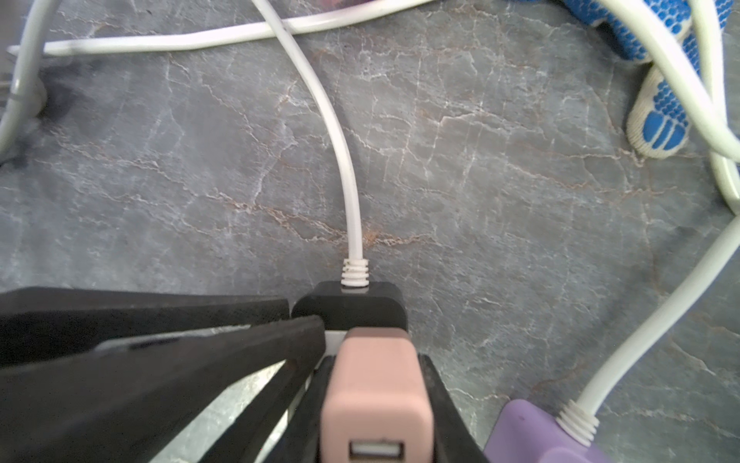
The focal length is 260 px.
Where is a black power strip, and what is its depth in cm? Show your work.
Pixel: (348, 307)
Edge pixels: (294, 306), (402, 306)
Apparent size = 402 - 294 = 108 px
Physical size ≈ 4.5 cm
Depth = focal length · physical size / apparent size = 260 · 4.5 / 108 = 10.8 cm
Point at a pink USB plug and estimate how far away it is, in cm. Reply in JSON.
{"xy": [376, 385], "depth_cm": 6.4}
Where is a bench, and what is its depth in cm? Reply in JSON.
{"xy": [520, 240], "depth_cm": 13.7}
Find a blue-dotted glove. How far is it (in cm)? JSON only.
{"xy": [660, 120], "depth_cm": 12.9}
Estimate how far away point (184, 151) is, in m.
0.15
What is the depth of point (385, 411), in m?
0.06
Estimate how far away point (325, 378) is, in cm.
8.0
